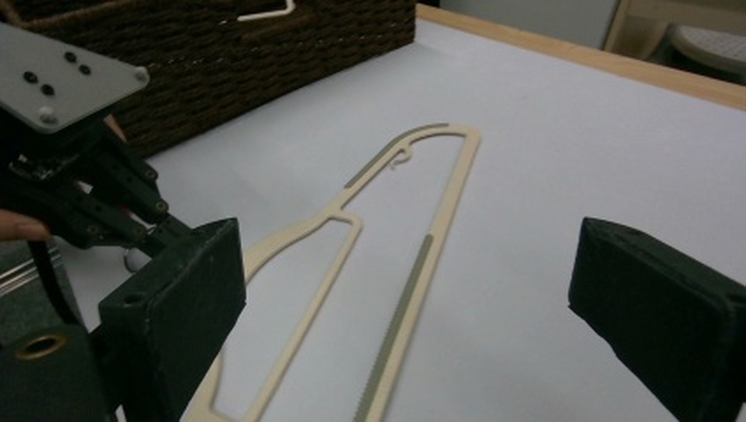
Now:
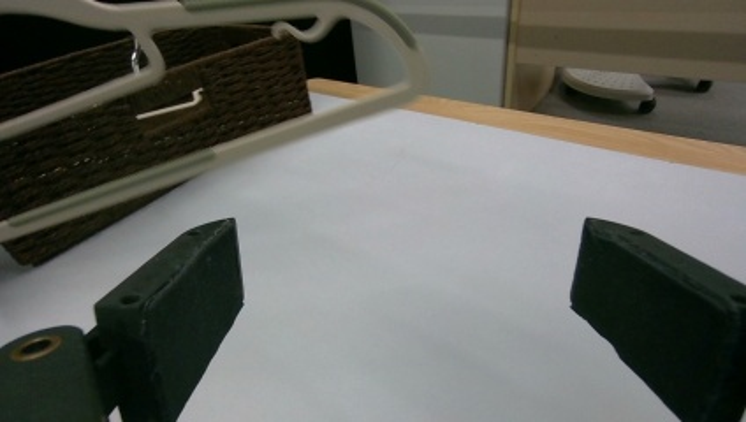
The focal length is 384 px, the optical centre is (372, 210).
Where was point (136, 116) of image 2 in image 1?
[237, 17]
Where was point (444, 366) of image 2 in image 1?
[597, 363]
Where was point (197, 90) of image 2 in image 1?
out of view
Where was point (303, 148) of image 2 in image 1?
[406, 79]
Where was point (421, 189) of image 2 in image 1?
[552, 144]
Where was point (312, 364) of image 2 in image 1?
[432, 330]
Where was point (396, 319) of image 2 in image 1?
[532, 294]
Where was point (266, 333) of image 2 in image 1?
[375, 283]
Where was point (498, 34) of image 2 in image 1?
out of view
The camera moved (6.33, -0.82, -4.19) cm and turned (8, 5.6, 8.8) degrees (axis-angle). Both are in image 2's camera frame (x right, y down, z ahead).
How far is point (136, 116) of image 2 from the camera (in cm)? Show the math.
In image 1: (237, 17)
Lens distortion: small
Without the rotation = (237, 17) rotated by (-8, -5.6, -8.8) degrees = (178, 98)
Disparity in x = 178 - 136 = 42 px
Pixels from centre = 178 - 372 = -194 px
Depth = (focal length · move right - pixels from centre · move ahead) / disparity = (384 · 6.33 - (-194) · (-4.19)) / 42 = (2430.72 - 812.86) / 42 = 1617.86 / 42 = 38.5 cm
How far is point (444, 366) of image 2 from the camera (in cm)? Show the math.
In image 1: (597, 363)
Lens distortion: small
Without the rotation = (597, 363) rotated by (-8, -5.6, -8.8) degrees = (585, 384)
Disparity in x = 585 - 444 = 141 px
Pixels from centre = 585 - 372 = 213 px
Depth = (focal length · move right - pixels from centre · move ahead) / disparity = (384 · 6.33 - 213 · (-4.19)) / 141 = (2430.72 - (-892.47)) / 141 = 3323.19 / 141 = 23.6 cm
